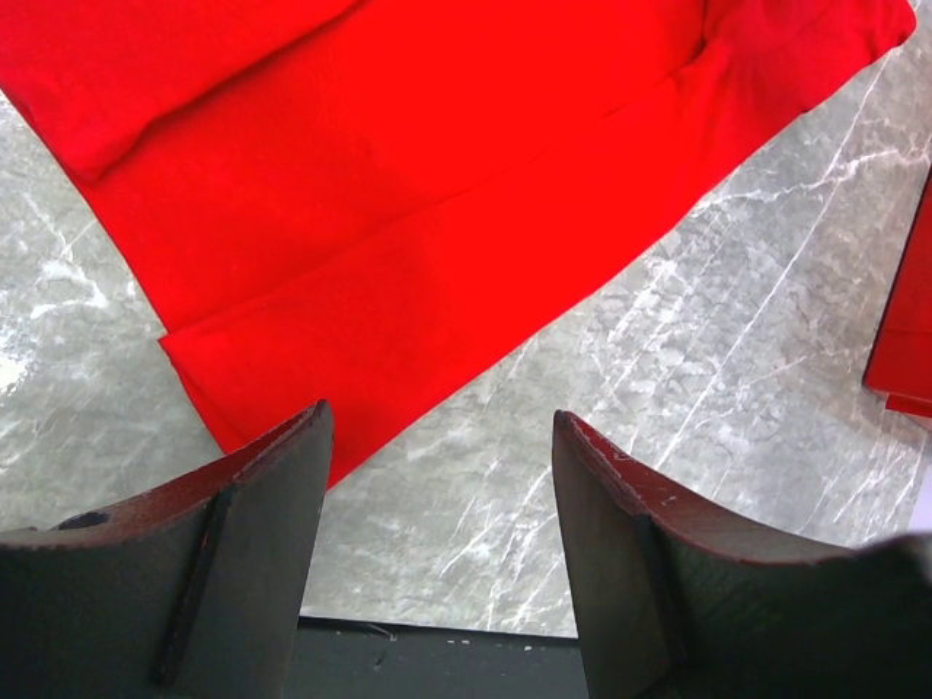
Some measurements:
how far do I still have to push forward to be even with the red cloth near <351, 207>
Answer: The approach-axis offset between the TCP and the red cloth near <351, 207> is 137 millimetres.
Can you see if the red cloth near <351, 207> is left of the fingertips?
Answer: Yep.
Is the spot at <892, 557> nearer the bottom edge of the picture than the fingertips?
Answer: Yep.
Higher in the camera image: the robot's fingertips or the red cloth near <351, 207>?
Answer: The red cloth near <351, 207> is higher in the camera image.
